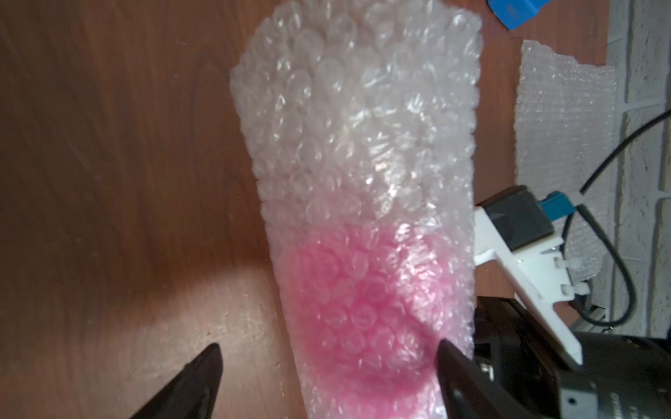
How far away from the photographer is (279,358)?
0.495 feet

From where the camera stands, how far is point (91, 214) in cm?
10.5

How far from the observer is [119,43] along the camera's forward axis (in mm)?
105

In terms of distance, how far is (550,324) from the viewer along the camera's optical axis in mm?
134

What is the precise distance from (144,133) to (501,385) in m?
0.243

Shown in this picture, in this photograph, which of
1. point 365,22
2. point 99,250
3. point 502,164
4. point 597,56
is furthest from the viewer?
point 597,56

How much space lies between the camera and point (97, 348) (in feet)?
0.358

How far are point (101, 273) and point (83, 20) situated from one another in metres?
0.103

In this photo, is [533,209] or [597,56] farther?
[597,56]

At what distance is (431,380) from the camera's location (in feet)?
0.300

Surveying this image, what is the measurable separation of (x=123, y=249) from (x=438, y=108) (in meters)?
0.145

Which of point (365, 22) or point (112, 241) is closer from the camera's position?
point (365, 22)

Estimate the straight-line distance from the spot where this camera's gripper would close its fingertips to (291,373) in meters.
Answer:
0.082

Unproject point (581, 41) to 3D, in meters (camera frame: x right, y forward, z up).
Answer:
(0.339, 0.318, 0.221)

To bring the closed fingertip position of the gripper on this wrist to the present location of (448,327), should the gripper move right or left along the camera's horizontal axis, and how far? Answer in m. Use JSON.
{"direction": "right", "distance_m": 0.045}

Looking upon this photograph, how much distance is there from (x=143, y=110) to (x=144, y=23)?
0.121 ft

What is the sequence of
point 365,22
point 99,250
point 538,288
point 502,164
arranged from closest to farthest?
point 365,22
point 99,250
point 538,288
point 502,164

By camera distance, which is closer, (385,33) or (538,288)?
(385,33)

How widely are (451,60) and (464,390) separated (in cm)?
9.8

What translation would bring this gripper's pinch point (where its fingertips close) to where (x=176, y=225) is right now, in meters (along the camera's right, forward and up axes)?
(-0.079, 0.025, 0.045)

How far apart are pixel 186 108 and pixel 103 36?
39 millimetres

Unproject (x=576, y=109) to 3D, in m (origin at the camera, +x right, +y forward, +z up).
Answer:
(0.336, 0.322, 0.136)

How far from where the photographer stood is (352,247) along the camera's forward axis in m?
0.081

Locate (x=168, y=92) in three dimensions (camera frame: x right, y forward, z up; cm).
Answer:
(-8.0, 11.5, 5.6)

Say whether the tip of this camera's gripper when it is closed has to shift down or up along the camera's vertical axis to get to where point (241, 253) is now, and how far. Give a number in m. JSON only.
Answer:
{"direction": "up", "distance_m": 0.030}

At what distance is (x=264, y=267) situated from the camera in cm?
14.2

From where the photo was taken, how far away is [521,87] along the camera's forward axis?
10.12 inches
